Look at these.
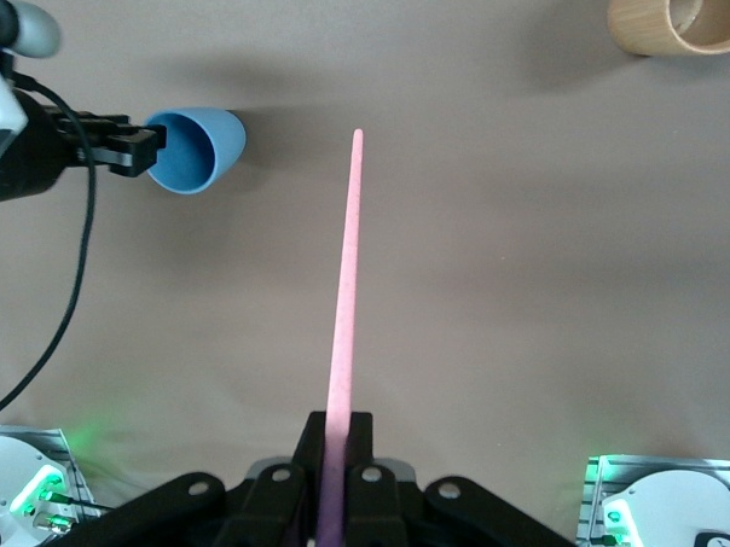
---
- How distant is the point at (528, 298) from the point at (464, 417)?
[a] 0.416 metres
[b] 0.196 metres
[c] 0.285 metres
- b
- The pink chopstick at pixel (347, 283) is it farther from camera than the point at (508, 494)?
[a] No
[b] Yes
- a
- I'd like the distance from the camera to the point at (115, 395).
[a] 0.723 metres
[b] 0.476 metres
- a
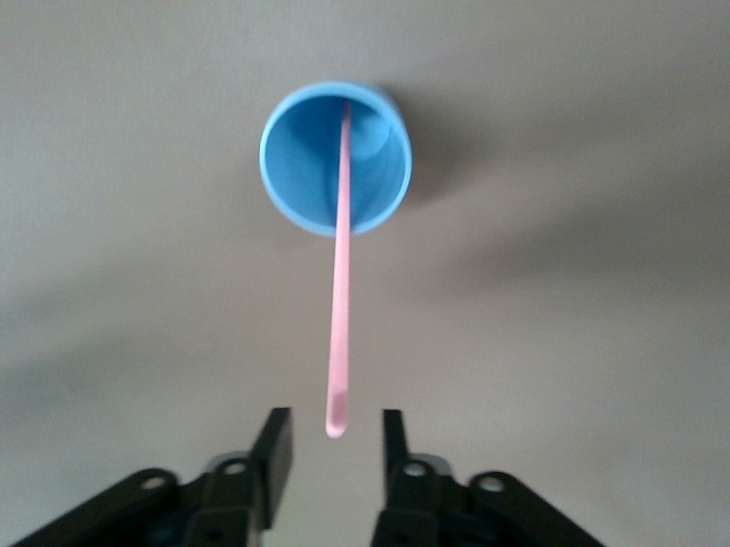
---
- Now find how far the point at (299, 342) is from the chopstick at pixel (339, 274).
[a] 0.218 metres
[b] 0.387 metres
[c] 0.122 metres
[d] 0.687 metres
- a
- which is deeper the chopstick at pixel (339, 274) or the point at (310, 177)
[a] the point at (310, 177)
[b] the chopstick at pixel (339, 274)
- a
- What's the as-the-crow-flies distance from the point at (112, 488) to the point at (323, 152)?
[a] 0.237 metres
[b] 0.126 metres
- a
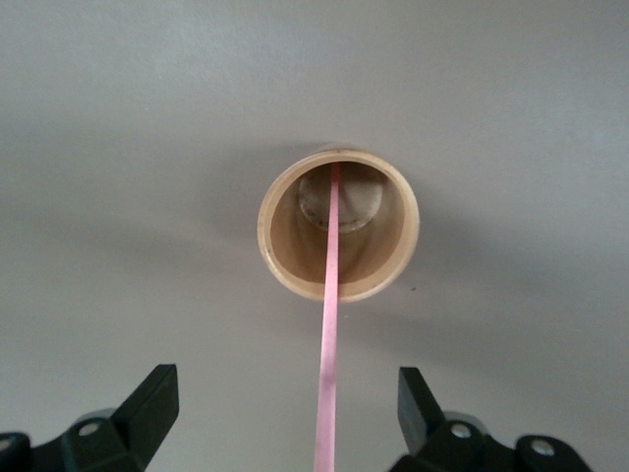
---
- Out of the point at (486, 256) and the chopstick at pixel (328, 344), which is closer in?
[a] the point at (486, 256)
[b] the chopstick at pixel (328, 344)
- b
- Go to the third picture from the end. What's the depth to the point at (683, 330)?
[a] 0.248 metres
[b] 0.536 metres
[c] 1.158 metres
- b
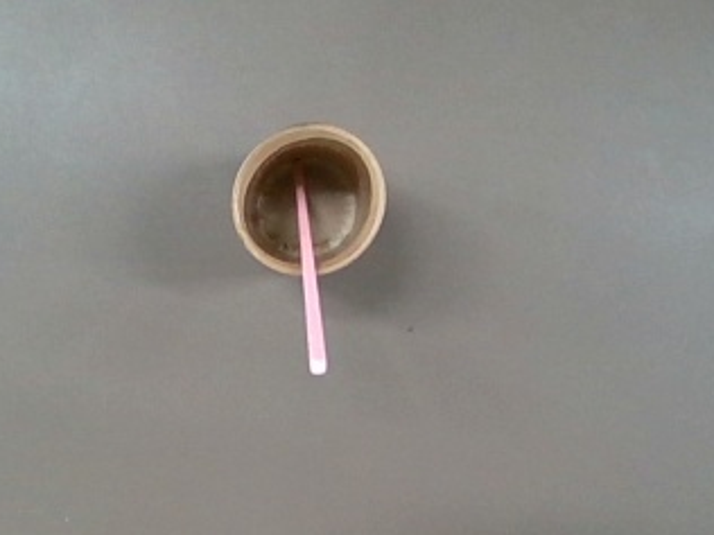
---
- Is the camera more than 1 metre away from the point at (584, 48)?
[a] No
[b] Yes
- a
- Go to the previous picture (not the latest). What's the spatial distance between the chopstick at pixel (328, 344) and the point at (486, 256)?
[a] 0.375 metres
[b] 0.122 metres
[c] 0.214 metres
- c
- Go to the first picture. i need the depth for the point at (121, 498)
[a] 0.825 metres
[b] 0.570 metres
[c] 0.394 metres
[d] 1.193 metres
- a
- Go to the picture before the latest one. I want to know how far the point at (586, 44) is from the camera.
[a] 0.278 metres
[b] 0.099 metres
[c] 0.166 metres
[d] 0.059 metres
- a
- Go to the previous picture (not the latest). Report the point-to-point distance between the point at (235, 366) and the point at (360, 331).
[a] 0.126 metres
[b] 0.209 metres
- a
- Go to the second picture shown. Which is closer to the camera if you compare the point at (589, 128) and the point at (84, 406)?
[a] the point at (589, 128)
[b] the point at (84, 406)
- a
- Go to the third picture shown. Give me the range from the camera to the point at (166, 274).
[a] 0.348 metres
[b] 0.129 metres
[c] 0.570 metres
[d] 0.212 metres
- a
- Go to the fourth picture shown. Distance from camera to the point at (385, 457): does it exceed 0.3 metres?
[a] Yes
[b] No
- a
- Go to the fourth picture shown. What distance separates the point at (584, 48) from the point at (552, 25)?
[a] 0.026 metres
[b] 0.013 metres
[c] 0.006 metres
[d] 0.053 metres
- a
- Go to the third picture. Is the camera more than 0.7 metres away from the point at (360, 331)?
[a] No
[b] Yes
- a
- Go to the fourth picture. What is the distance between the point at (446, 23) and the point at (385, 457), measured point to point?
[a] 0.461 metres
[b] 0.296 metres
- b
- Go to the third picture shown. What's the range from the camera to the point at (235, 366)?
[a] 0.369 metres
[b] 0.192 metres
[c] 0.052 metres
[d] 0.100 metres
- a
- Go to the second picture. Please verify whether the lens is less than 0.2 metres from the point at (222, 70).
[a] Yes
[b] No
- b
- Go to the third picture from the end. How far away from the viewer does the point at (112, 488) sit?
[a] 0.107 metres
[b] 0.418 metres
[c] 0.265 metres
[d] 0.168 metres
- a
